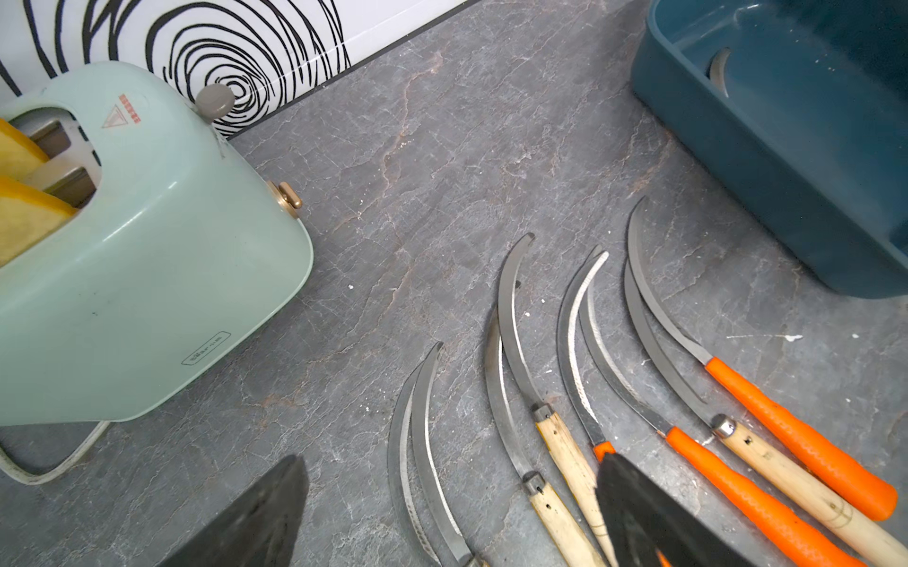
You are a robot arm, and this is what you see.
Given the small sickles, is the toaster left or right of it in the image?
left
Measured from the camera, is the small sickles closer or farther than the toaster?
farther
